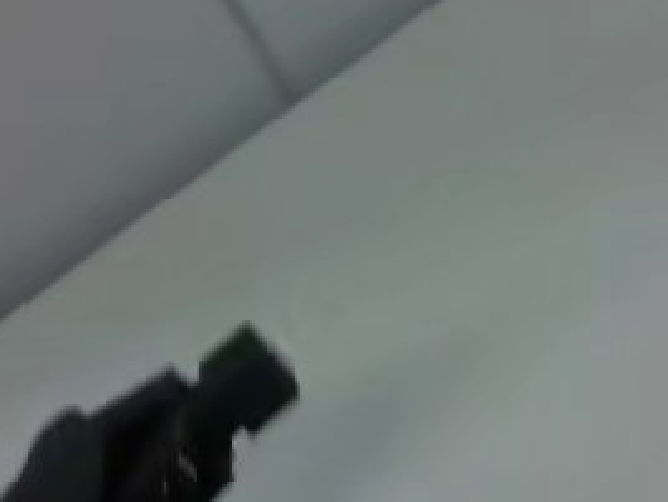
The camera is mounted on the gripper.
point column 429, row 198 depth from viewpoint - 651 mm
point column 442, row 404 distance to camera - 554 mm
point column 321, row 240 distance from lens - 667 mm
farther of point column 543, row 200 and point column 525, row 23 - point column 525, row 23
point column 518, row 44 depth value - 706 mm
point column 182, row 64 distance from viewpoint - 759 mm
